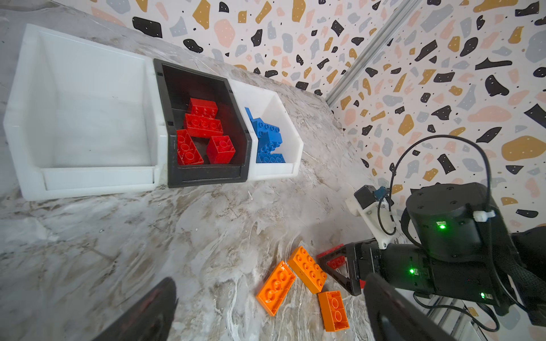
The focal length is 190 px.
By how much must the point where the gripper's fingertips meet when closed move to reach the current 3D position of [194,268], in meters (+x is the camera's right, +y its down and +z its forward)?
(-0.095, 0.055, 0.152)

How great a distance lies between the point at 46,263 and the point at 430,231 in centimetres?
38.4

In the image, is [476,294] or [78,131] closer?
[476,294]

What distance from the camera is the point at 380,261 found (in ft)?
0.894

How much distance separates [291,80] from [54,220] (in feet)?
2.305

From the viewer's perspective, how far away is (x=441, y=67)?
570 millimetres

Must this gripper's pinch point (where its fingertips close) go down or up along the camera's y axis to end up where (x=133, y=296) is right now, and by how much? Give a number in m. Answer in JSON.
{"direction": "down", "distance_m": 0.065}

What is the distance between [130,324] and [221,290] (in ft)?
0.663

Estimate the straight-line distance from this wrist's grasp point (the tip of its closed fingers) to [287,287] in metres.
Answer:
0.217

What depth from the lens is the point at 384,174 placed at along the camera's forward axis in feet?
2.291

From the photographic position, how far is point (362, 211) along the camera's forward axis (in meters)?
0.305

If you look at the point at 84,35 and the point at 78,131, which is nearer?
the point at 78,131

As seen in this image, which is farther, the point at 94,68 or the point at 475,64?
the point at 475,64

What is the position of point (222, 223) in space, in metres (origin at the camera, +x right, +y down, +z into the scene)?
(-0.072, 0.062, 0.295)

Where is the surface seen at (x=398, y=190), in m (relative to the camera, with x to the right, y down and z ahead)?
(0.450, 0.035, 0.665)

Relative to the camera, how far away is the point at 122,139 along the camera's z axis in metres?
0.279

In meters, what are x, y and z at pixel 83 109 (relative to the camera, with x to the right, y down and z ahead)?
(-0.264, -0.094, 0.272)

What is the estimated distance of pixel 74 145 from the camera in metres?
0.243

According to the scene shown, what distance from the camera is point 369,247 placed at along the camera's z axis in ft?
0.886

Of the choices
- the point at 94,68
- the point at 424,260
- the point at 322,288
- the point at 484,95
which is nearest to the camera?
the point at 424,260

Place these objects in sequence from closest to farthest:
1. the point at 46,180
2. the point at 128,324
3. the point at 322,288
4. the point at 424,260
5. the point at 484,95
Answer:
the point at 128,324 → the point at 46,180 → the point at 424,260 → the point at 322,288 → the point at 484,95

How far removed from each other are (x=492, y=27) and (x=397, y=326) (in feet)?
2.607

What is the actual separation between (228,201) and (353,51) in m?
0.708

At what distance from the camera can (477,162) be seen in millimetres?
522

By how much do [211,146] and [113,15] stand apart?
1.219 feet

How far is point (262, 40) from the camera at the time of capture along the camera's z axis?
0.553 m

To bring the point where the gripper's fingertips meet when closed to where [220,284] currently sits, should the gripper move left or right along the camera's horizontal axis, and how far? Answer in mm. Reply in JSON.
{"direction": "left", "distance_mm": 63}
